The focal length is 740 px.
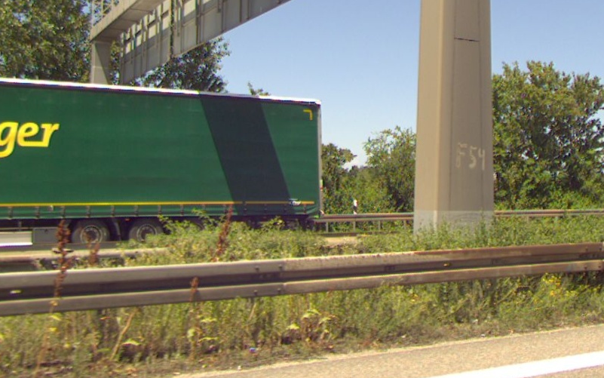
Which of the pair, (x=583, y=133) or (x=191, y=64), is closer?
(x=191, y=64)

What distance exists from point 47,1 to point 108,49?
9.35 feet

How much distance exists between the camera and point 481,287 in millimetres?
7817

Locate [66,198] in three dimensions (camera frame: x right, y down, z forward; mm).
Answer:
(-5694, 209, 18080)

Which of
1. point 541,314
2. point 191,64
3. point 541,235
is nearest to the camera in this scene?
point 541,314

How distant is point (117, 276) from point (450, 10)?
17.1 feet

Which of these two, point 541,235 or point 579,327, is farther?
point 541,235

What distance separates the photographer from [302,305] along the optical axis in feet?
21.3

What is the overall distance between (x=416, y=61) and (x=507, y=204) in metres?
2.06

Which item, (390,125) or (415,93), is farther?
(390,125)

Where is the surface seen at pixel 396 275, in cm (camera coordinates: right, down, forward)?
(88, 77, 699)

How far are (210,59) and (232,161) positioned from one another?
1303 cm

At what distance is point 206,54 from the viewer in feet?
105

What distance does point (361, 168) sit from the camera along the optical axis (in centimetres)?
2225

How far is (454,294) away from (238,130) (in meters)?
13.4

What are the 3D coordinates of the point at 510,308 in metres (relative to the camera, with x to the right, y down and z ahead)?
(2.14, 1.17, 7.65)

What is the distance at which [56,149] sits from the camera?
1800 cm

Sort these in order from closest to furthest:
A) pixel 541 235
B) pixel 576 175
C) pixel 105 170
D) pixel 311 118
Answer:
pixel 541 235 → pixel 105 170 → pixel 311 118 → pixel 576 175

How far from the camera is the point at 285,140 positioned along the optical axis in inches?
830

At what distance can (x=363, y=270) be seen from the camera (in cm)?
683

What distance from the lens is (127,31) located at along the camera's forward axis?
25233 mm

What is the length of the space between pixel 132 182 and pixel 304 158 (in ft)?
16.6

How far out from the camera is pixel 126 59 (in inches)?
1010
